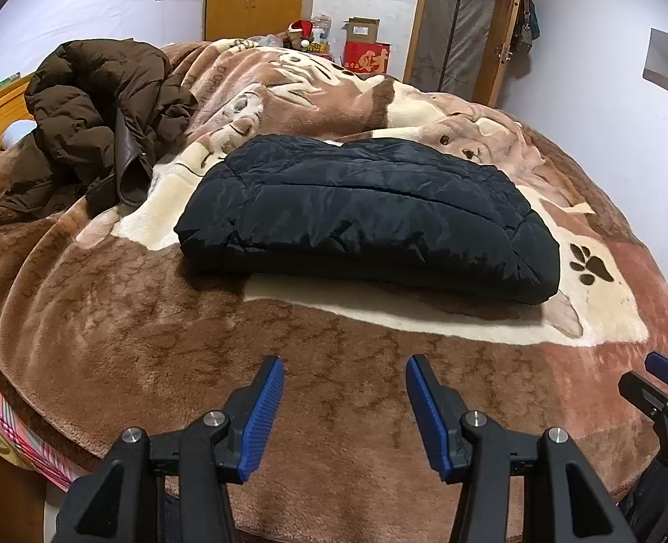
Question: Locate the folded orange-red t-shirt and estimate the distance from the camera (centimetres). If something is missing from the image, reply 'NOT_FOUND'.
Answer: NOT_FOUND

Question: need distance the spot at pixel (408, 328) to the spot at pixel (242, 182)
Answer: ~26.5 cm

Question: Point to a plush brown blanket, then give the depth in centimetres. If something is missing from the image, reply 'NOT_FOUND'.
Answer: (133, 339), 25.1 cm

